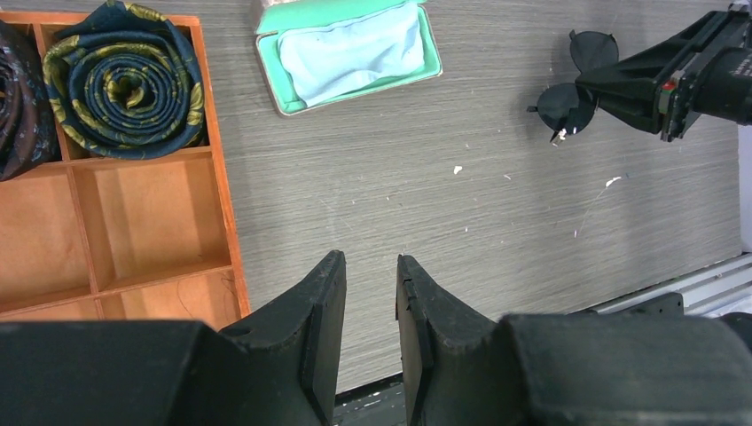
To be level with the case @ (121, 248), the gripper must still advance 80 mm.
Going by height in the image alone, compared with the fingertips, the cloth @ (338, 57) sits higher.
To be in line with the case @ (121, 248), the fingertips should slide 186 mm left.
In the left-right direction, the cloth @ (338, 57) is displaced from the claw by 30 mm left.
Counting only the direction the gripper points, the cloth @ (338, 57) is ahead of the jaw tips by 234 mm.
